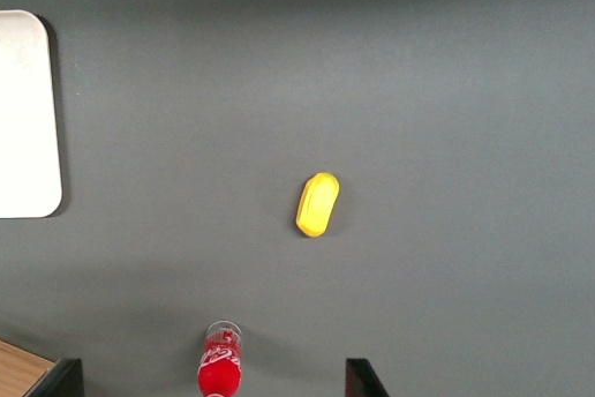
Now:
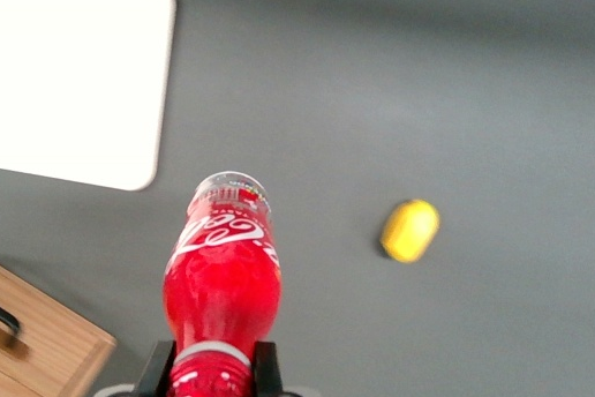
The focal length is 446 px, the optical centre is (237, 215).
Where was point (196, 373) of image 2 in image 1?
moved
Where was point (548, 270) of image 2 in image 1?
[470, 219]
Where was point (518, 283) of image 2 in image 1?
[443, 237]
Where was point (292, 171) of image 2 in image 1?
[194, 169]
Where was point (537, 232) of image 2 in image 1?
[449, 183]
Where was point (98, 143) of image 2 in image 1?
[6, 178]
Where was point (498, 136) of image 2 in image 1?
[385, 97]
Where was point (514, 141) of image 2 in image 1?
[402, 98]
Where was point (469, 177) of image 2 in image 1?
[367, 141]
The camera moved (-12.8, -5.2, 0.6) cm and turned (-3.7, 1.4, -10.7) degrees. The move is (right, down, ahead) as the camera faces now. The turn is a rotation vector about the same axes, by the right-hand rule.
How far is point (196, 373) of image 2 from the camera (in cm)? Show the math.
In image 1: it moved, so can't triangulate
Estimated depth ≈ 12.9 cm
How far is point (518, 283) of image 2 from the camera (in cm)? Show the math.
In image 1: (443, 237)
Lens distortion: small
Corrected for the turn = (443, 237) rotated by (3.7, -1.4, 10.7) degrees = (424, 245)
Shift in x = 424 − 518 = -94 px
Pixels from centre = 424 − 237 = 187 px
Depth = (focal length × move right − pixels from centre × move ahead) / shift = (446 × (-12.8) − 187 × 0.6) / (-94) = (-5708.8 − 112.2) / (-94) = -5821 / (-94) = 61.9 cm
